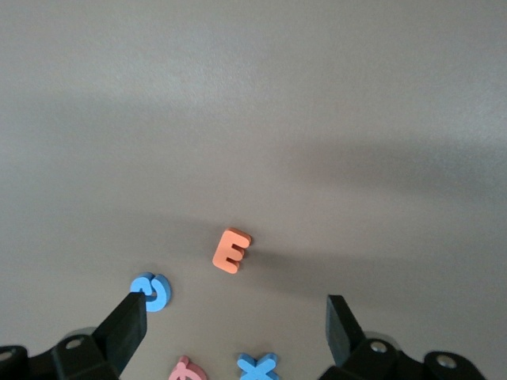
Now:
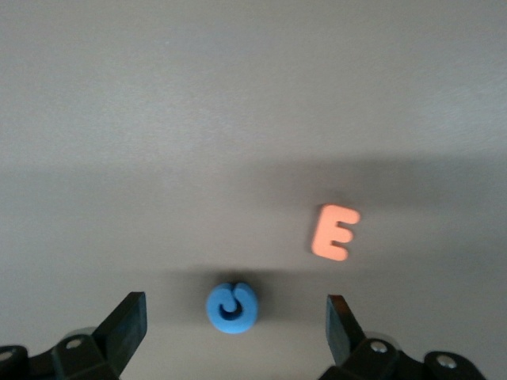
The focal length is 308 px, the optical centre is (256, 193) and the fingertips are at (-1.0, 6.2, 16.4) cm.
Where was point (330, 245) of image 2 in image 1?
[226, 261]
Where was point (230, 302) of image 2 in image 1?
[148, 288]
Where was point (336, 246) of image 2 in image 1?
[230, 262]
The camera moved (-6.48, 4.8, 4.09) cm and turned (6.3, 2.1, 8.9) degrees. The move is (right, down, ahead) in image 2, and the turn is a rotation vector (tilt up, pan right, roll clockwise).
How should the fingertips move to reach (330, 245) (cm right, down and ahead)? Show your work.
Match in image 1: (226, 261)
Lens distortion: small
With the camera's turn undone = (226, 261) rotated by (-6.3, -2.1, -8.9) degrees = (227, 303)
Disparity in x = 227 − 330 = -103 px
Pixels from centre = 227 − 256 = -29 px
Depth = (focal length × move right − pixels from centre × move ahead) ÷ disparity = (308 × (-6.48) − (-29) × 4.09) ÷ (-103) = (-1995.84 − (-118.61)) ÷ (-103) = -1877.23 ÷ (-103) = 18.2 cm
Right of the camera = (x − centre x) × depth ÷ focal length = (330 − 256) × 18.2 ÷ 308 = 4.4 cm
Down from the camera = (y − centre y) × depth ÷ focal length = (245 − 193) × 18.2 ÷ 308 = 3.1 cm
From the fingertips = (right, down, depth) − fingertips = (4.4, 3.1, 18.2) − (-1.0, 6.2, 16.4) = (5.4, -3.1, 1.8) cm
Is that point where the fingertips would close? no
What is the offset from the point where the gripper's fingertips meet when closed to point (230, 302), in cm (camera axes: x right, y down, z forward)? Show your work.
Match in image 1: (148, 288)
Lens distortion: small
With the camera's turn undone = (148, 288) rotated by (-6.3, -2.1, -8.9) degrees = (150, 346)
Disparity in x = 150 − 230 = -80 px
Pixels from centre = 150 − 256 = -106 px
Depth = (focal length × move right − pixels from centre × move ahead) ÷ disparity = (308 × (-6.48) − (-106) × 4.09) ÷ (-80) = (-1995.84 − (-433.54)) ÷ (-80) = -1562.3 ÷ (-80) = 19.5 cm
Right of the camera = (x − centre x) × depth ÷ focal length = (230 − 256) × 19.5 ÷ 308 = -1.6 cm
Down from the camera = (y − centre y) × depth ÷ focal length = (302 − 193) × 19.5 ÷ 308 = 6.9 cm
From the fingertips = (right, down, depth) − fingertips = (-1.6, 6.9, 19.5) − (-1.0, 6.2, 16.4) = (-0.6, 0.7, 3.1) cm
Is that point where the fingertips would close? no
